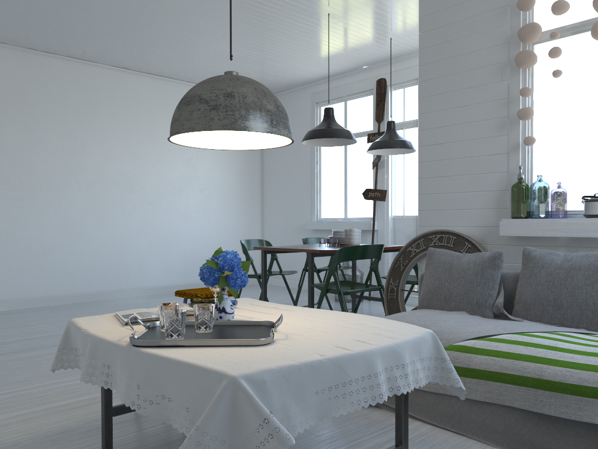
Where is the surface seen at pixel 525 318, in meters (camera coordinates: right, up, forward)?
(1.53, -0.57, 3.48)

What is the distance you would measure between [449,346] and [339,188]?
5950mm

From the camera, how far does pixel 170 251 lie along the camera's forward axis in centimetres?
891

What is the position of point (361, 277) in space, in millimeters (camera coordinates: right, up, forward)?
(951, -667, 7844)

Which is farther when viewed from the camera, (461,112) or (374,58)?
(374,58)

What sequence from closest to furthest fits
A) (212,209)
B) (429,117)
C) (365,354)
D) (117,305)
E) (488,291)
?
1. (365,354)
2. (488,291)
3. (429,117)
4. (117,305)
5. (212,209)

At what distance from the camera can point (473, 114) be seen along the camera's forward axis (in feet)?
14.4

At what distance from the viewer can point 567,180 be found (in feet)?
12.9

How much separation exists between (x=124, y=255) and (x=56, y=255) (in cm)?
104

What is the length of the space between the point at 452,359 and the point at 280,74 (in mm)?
6697

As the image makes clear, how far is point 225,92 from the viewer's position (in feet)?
7.37

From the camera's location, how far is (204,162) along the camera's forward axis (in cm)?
934

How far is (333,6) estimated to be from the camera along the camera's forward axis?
19.4ft

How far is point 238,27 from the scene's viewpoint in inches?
258

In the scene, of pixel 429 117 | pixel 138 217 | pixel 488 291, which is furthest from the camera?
pixel 138 217

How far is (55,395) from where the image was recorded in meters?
3.61

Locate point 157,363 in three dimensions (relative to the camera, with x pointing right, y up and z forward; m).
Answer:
(-0.52, -0.48, 1.91)

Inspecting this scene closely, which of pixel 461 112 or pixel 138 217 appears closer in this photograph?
pixel 461 112

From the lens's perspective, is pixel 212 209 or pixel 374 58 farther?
pixel 212 209

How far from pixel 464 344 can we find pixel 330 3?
435 cm

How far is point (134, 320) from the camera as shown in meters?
2.48

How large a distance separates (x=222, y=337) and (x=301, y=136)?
756cm

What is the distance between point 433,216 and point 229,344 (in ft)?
10.2
